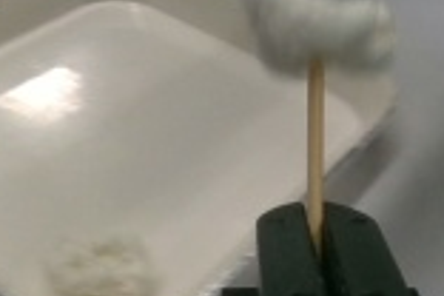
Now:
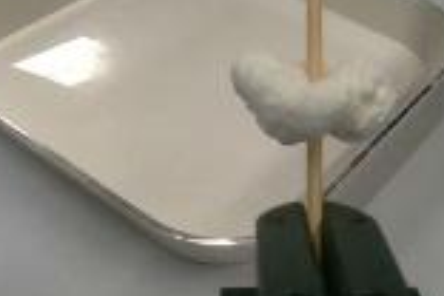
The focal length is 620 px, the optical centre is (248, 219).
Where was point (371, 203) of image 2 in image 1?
hidden
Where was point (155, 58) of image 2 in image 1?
[68, 116]
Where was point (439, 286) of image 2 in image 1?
out of view
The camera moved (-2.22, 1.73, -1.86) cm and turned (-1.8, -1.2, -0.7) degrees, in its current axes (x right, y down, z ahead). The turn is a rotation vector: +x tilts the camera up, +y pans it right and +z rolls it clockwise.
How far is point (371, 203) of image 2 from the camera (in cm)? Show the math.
Match in image 1: hidden, so can't triangulate
Depth ≈ 19.4 cm
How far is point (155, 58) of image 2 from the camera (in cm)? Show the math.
Match in image 1: (68, 116)
Lens distortion: small
Without the rotation = (68, 116) rotated by (1.8, 1.2, 0.7) degrees = (82, 94)
Shift in x = 82 - 155 = -73 px
Pixels from centre = 82 - 248 = -166 px
Depth = (focal length × move right - pixels from centre × move ahead) / shift = (620 × (-2.22) - (-166) × (-1.86)) / (-73) = (-1376.4 - 308.76) / (-73) = -1685.16 / (-73) = 23.1 cm
